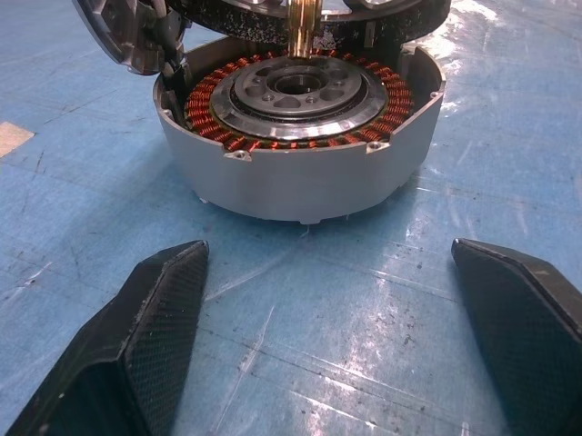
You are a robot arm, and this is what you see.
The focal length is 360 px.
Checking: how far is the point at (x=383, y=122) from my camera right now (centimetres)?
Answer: 10.8 cm
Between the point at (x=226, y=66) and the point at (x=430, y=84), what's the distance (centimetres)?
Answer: 7.6 cm
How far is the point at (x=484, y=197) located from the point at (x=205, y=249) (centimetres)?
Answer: 9.5 cm
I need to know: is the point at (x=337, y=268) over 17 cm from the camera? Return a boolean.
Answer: False
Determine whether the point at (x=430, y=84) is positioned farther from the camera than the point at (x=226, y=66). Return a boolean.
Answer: False
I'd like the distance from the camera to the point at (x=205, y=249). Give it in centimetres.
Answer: 10.2 cm
